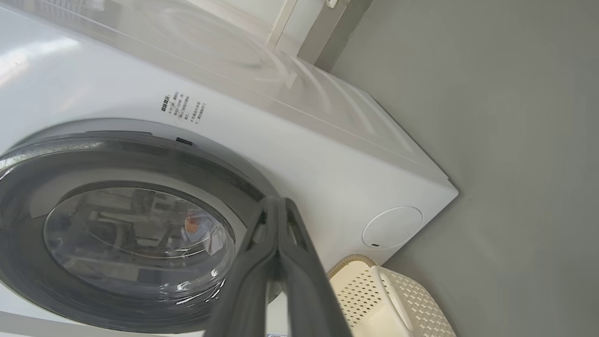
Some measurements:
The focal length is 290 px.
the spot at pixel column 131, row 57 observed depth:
257 millimetres
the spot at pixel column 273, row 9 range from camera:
973 millimetres
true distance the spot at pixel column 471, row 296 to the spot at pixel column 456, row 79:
386 millimetres
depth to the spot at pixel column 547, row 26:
455 millimetres
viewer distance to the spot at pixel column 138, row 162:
277 millimetres
